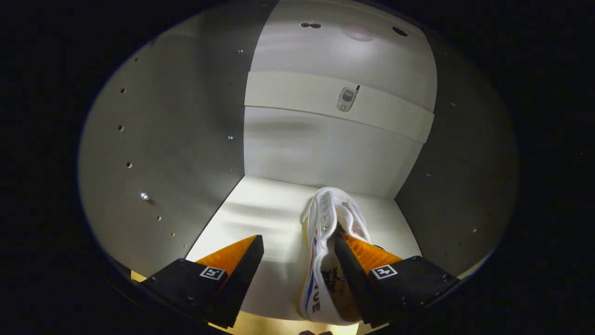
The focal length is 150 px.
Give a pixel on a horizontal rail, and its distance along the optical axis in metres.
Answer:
(297, 99), 0.209 metres

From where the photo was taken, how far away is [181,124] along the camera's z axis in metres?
0.09

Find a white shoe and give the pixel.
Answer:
(325,260)

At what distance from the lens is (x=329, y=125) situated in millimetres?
229

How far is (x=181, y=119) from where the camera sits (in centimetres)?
9.3

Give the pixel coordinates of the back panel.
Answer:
(325, 153)

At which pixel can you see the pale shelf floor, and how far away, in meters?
(261, 218), 0.197 meters

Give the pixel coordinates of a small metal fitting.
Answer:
[145, 197]

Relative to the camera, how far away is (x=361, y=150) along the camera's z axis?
0.25 metres

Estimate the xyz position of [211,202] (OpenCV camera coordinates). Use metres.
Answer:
(-0.118, 0.044, 0.172)

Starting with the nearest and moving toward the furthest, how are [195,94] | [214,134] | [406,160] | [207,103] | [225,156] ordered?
[195,94]
[207,103]
[214,134]
[225,156]
[406,160]

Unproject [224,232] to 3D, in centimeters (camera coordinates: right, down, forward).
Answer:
(-9.5, 8.4, 15.8)

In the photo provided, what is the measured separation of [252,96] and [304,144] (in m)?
0.13

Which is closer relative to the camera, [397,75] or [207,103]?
[207,103]

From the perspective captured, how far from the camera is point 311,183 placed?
0.29 meters

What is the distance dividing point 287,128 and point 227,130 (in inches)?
3.81

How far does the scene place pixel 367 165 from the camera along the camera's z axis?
263 millimetres

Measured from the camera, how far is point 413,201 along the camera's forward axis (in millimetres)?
232

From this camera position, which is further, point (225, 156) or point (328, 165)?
point (328, 165)

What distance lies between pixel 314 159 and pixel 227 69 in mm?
215

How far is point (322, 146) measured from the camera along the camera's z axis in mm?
250

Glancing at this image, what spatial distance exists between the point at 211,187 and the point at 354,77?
274 mm

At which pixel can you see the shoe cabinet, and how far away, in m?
(176,153), 0.098 m
